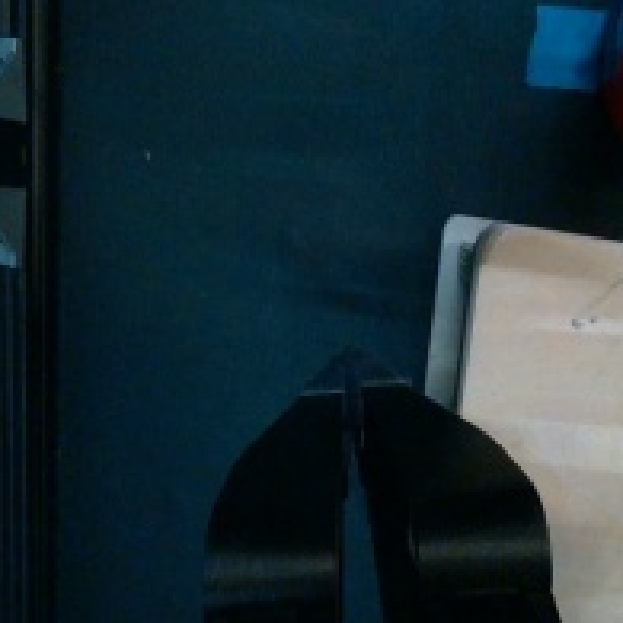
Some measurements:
(1) What's the distance to point (30, 608) from the camera position?
Solution: Looks like 25.9 cm.
(2) Say which is nearer to the lens: point (579, 349) or point (563, 94).
Solution: Pretty sure it's point (579, 349).
(3) Camera-to-point (557, 512) range?
Solution: Its depth is about 12.1 cm.
(4) Is point (359, 381) or point (442, 346) the nearer one?
Solution: Point (359, 381), I think.
(5) Using depth, how far is point (579, 349) from point (30, 608)?
Solution: Around 27.3 cm.
